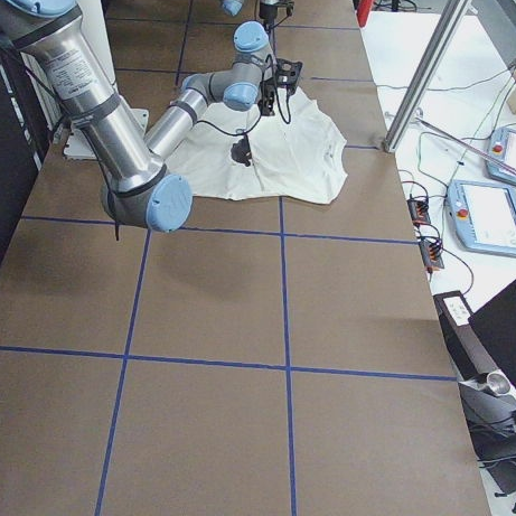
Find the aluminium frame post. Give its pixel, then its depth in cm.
(457, 13), 104.3 cm
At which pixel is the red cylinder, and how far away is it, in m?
(364, 8), 2.034 m
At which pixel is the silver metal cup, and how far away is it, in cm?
(495, 383), 106.6 cm
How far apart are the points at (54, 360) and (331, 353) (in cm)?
68.6
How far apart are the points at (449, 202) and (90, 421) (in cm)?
132.6
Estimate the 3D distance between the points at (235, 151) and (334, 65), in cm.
70.2
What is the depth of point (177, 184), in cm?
78.9
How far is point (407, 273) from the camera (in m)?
1.158
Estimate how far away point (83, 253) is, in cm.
119.8
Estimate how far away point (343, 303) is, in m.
1.109
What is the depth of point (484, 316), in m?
0.988
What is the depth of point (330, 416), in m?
0.944
